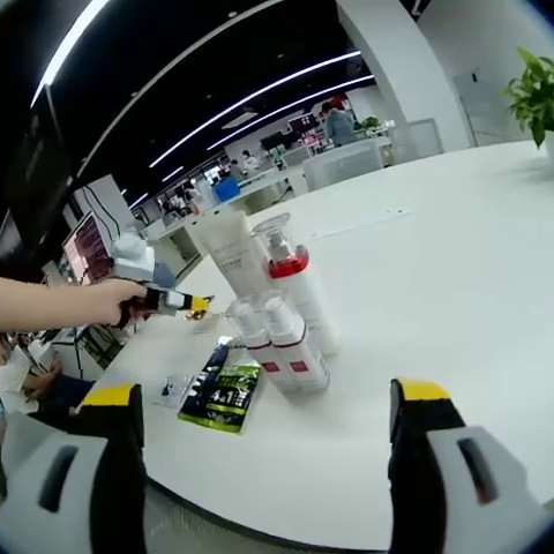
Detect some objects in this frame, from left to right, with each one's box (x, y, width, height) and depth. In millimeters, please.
1. computer monitor: [59, 212, 53, 72]; 650 mm
2. white squeeze tube: [201, 211, 71, 87]; 234 mm
3. blue box: [212, 175, 28, 27]; 2831 mm
4. white squeeze tube: [225, 298, 75, 96]; 205 mm
5. bottle with red collar: [253, 212, 86, 143]; 219 mm
6. white squeeze tube: [260, 291, 69, 101]; 194 mm
7. computer monitor: [261, 130, 38, 21]; 4308 mm
8. gray office chair: [283, 147, 27, 20]; 3062 mm
9. computer monitor: [289, 113, 30, 22]; 3955 mm
10. gray office chair: [304, 138, 79, 54]; 1037 mm
11. gray office chair: [389, 119, 55, 45]; 1297 mm

